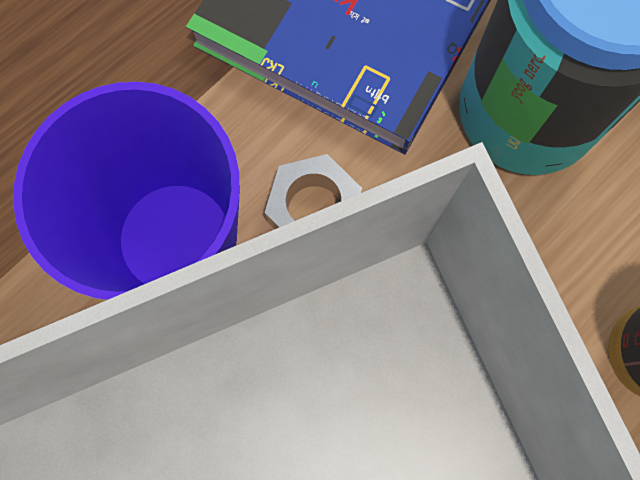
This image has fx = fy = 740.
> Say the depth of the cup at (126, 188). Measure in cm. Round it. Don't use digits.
thirty-three centimetres
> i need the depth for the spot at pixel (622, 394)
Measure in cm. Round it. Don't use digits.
thirty-three centimetres
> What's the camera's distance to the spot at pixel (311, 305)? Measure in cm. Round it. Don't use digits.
thirty-four centimetres
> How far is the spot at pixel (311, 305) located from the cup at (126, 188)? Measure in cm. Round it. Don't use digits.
ten centimetres
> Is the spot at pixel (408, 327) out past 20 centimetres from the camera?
yes
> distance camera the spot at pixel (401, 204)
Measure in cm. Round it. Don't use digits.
twenty-four centimetres
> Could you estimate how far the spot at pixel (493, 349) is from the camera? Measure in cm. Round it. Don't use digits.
thirty centimetres
